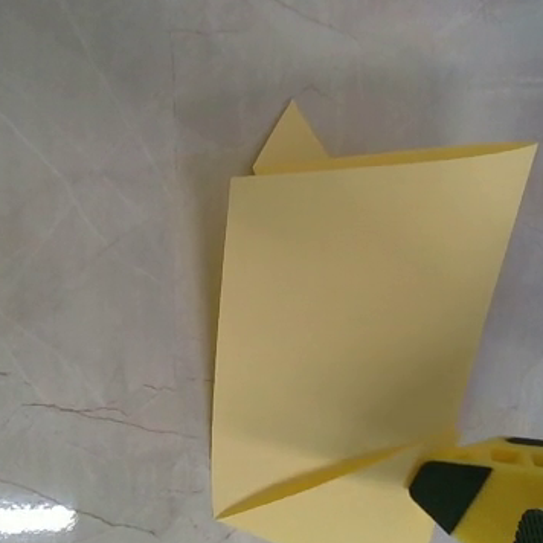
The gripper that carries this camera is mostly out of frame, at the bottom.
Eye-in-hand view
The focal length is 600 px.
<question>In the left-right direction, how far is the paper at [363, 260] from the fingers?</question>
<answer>Right: 3.9 centimetres</answer>
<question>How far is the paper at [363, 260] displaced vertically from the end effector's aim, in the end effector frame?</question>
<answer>Up: 1.6 centimetres</answer>
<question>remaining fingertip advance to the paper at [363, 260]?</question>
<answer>7.9 centimetres</answer>
